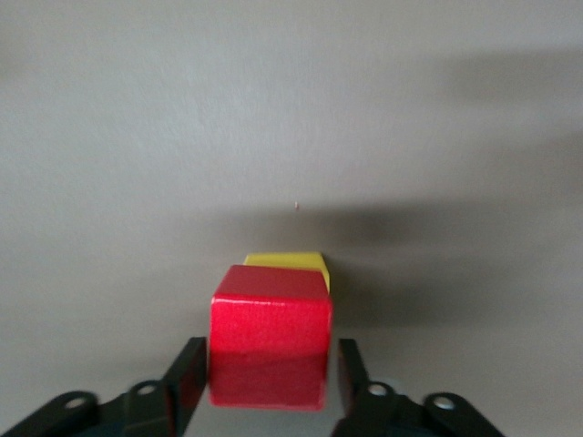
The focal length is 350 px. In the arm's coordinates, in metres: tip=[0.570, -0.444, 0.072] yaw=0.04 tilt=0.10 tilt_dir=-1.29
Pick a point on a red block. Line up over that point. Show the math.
Red block: at (271, 340)
Where the gripper would land: (272, 355)
Offset right in the image ≈ 0.001 m
Offset up in the image ≈ 0.015 m
Image right, in the arm's axes = (cos(yaw), sin(yaw)) = (cos(0.04), sin(0.04)) = (0.999, 0.040)
Image up, in the arm's axes = (-sin(yaw), cos(yaw)) = (-0.040, 0.999)
Move = offset right × image right + offset up × image up = 0.001 × (0.999, 0.040) + 0.015 × (-0.040, 0.999) = (0.000, 0.015) m
Target = tip + move = (0.570, -0.444) + (0.000, 0.015) = (0.570, -0.429) m
Length of the move = √(0.000² + 0.015²) = 0.015 m
Already lined up (within 0.02 m)? 0.015 < 0.02, so yes
